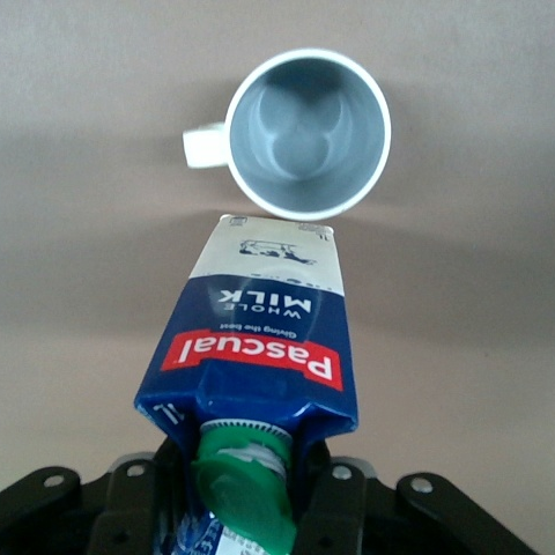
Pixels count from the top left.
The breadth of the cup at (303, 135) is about 3 in.
